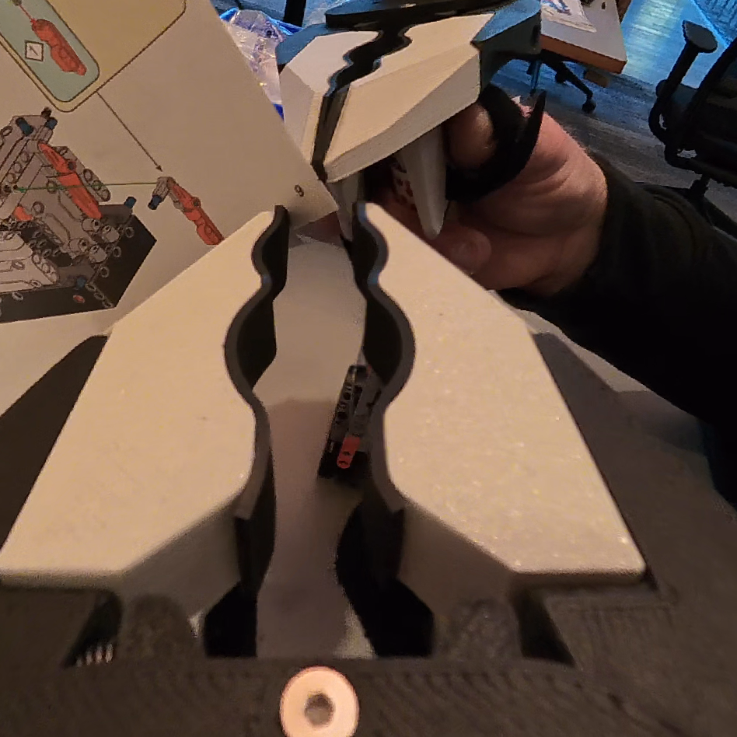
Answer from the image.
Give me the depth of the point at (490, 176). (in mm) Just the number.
214
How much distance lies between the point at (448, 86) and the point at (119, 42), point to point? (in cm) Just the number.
8.2
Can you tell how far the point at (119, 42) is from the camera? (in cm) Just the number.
11.9
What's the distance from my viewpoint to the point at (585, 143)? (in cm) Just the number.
278.4
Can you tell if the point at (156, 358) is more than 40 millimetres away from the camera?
yes
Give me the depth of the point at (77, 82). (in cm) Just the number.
12.3
